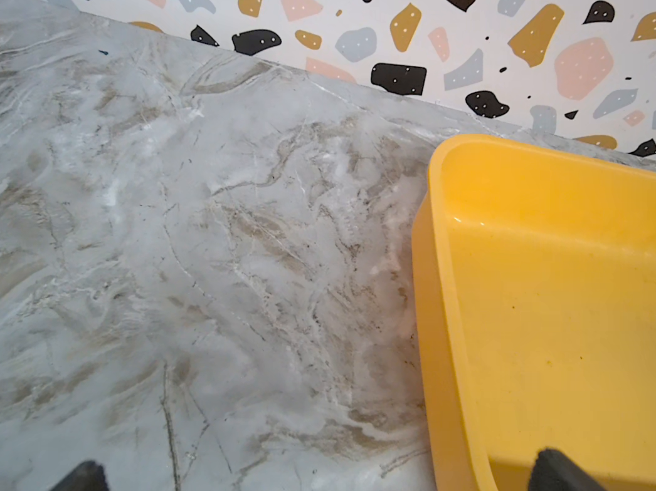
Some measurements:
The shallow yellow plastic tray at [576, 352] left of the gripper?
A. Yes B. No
B. No
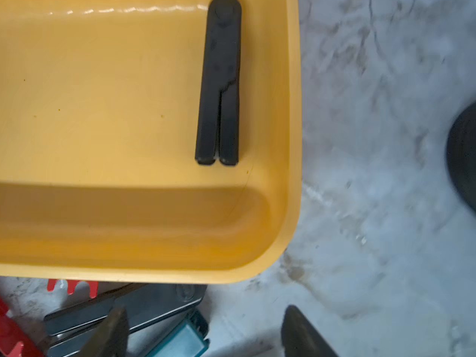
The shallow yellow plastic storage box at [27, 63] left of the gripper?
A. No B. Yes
B. Yes
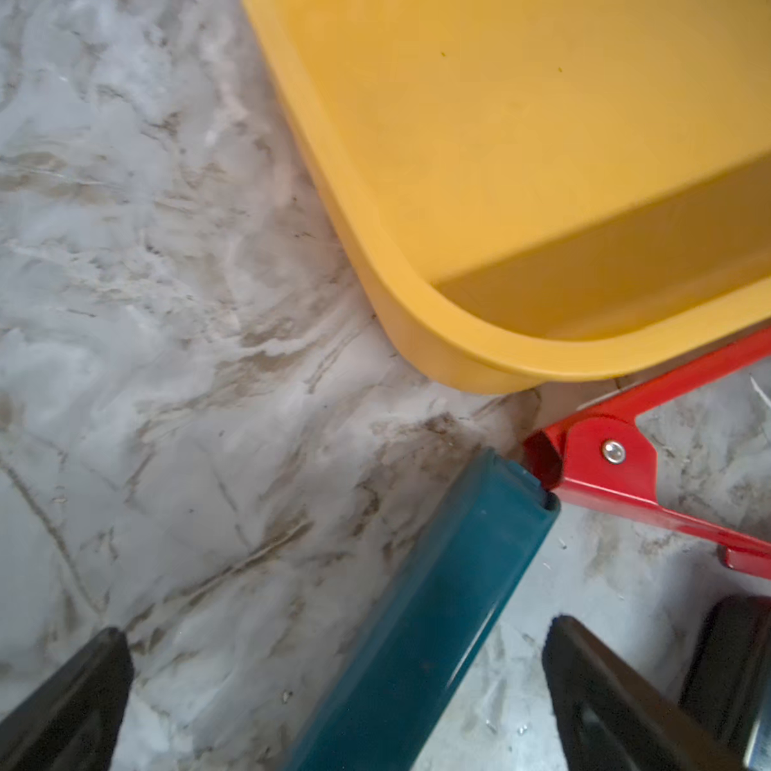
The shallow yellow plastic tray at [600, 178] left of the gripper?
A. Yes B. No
B. No
